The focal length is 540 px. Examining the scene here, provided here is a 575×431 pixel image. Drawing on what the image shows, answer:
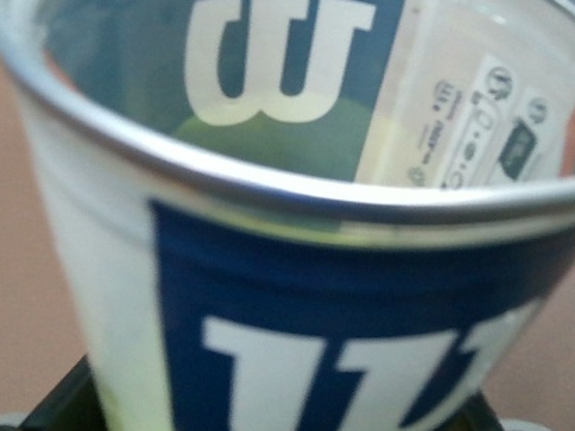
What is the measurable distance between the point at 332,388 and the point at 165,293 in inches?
1.18

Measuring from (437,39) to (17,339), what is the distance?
225mm

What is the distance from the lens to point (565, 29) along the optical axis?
0.373 ft

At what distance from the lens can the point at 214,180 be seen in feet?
0.216

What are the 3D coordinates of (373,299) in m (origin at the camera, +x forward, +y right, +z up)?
(0.074, 0.012, -0.011)

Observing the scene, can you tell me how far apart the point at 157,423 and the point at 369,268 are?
59 millimetres

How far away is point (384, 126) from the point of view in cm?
15.3

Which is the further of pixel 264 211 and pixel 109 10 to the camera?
pixel 109 10

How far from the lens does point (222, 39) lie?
140 millimetres

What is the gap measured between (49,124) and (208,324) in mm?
36

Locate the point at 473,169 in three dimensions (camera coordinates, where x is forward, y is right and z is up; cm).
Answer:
(13.8, 4.8, 1.2)

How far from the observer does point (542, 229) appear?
73 mm

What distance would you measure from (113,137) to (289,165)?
9.6 cm

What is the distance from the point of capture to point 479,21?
0.128m

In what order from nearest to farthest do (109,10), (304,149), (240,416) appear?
(240,416)
(109,10)
(304,149)

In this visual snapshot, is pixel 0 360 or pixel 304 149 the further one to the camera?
pixel 0 360

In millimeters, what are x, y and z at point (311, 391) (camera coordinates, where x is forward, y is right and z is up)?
(87, 4, -28)

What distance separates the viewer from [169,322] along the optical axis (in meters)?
0.084

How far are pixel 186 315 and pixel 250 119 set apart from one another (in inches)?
3.29

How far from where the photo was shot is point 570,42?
0.113m

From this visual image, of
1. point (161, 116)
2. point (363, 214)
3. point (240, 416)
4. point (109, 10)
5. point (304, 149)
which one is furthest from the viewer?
point (304, 149)

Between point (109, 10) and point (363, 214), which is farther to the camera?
point (109, 10)

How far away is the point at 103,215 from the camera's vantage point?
0.077m
